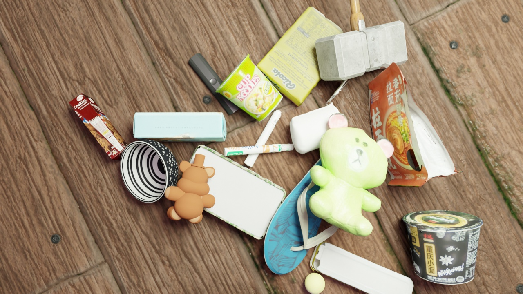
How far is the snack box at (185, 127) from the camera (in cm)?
74.8
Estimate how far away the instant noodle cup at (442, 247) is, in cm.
72.0
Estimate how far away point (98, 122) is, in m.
0.739
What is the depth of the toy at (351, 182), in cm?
68.5
